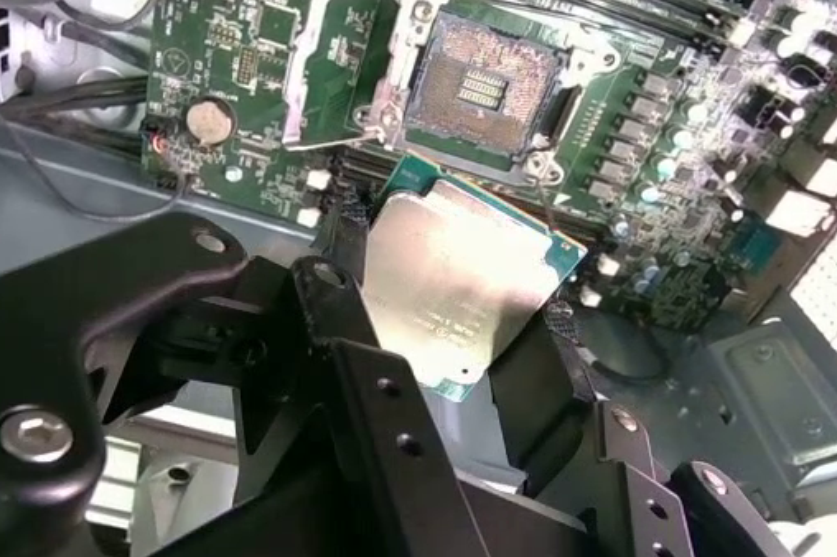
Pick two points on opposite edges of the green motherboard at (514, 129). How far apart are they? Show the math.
Physical span ≈ 29.4 cm
Opposite edges: (149, 129), (806, 129)
Span in pixels = 806 − 149 = 657 px
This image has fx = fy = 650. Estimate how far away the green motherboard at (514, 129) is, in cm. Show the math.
Depth = focal length × physical span / span in pixels = 650 × 29.4 / 657 = 29.1 cm
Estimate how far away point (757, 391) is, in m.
0.276
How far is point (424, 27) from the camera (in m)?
0.269
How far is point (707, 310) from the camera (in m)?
0.346
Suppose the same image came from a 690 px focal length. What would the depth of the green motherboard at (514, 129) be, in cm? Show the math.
Depth = focal length × physical span / span in pixels = 690 × 29.4 / 657 = 30.9 cm
